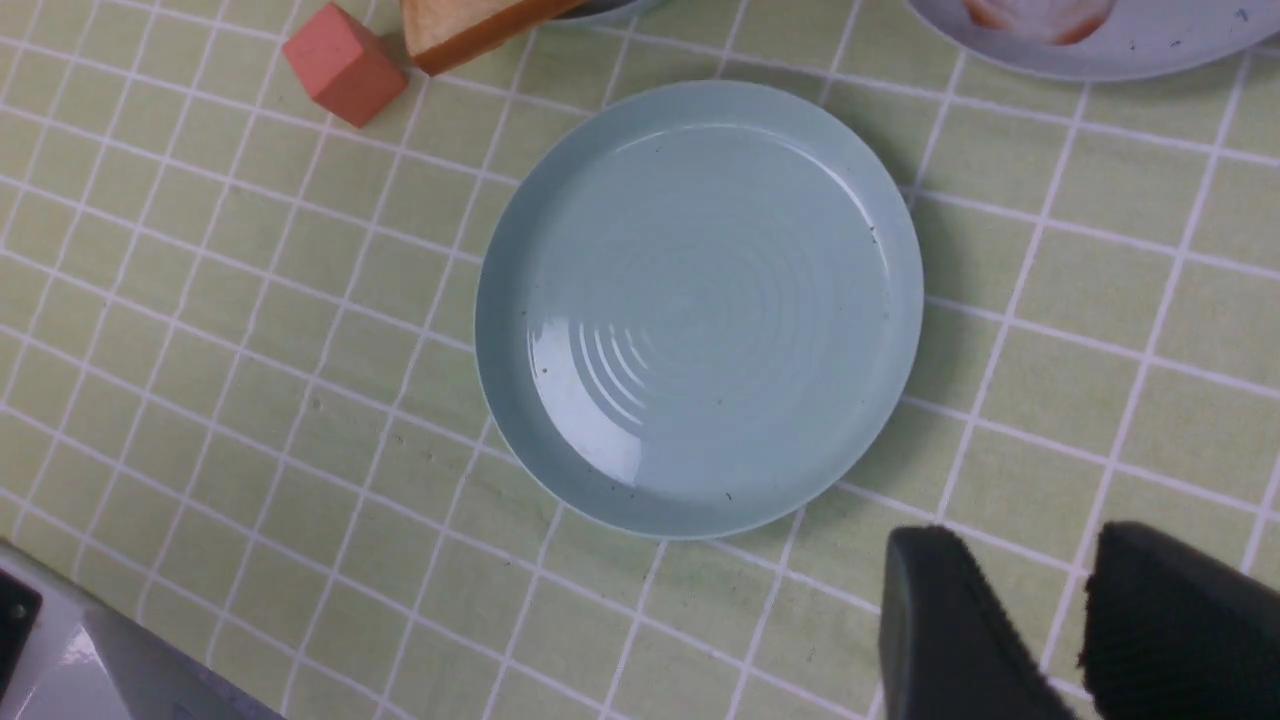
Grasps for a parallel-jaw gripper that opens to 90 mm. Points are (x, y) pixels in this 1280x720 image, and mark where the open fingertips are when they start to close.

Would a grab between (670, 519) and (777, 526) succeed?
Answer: No

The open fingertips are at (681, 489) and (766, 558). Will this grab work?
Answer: No

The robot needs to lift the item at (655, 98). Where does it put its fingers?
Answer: [[675, 59], [676, 177]]

